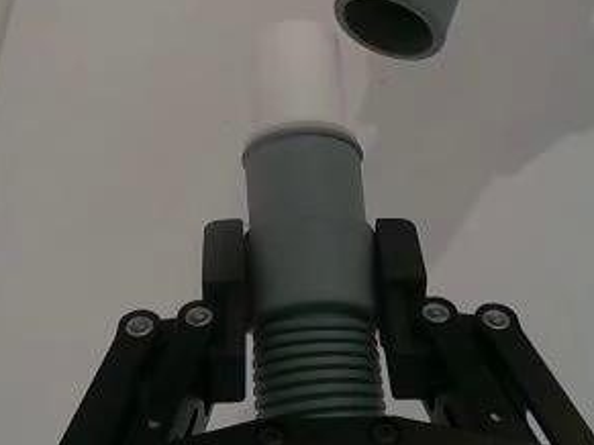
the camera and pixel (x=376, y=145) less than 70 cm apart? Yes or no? yes
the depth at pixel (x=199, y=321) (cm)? 14.5 cm
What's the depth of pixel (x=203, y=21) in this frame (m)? 0.381 m
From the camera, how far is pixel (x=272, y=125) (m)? 0.162 m
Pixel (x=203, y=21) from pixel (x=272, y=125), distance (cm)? 23.6 cm
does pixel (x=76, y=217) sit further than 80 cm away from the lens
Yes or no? no
